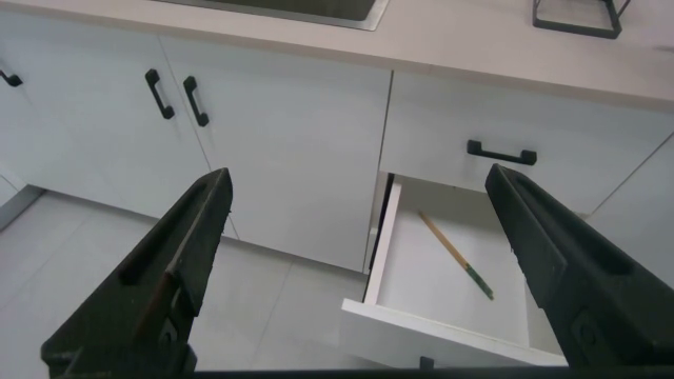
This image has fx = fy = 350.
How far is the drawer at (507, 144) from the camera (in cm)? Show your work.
True size ≈ 37.9 cm
Edge pixels: (387, 125), (637, 165)
Size in the image = √((637 - 387)² + (165 - 125)²) = 253 px
Depth = focal length · true size / size in the image = 350 · 37.9 / 253 = 52.4 cm
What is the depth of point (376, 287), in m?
0.551
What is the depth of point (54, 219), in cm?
124.9
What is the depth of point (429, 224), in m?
0.799
